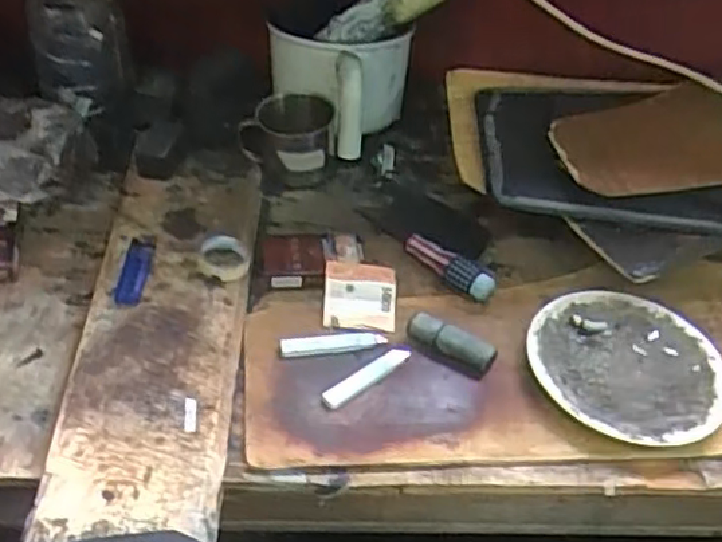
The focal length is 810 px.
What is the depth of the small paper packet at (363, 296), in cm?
75.1
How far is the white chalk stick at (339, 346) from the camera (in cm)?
71.6
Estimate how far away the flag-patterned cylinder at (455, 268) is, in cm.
78.6
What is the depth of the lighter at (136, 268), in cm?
74.0
